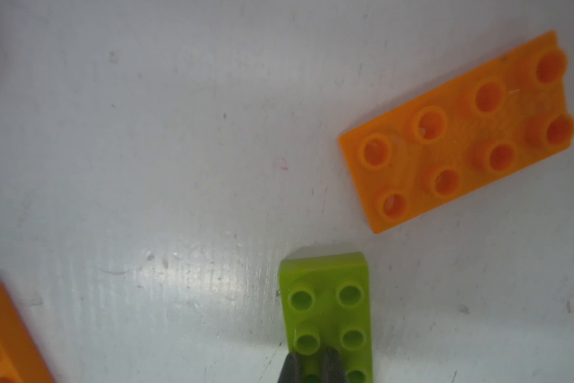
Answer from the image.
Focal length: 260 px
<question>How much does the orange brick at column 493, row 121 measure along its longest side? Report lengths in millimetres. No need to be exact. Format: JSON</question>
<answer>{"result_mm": 67}</answer>
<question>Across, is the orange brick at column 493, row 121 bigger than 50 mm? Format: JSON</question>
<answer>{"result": false}</answer>
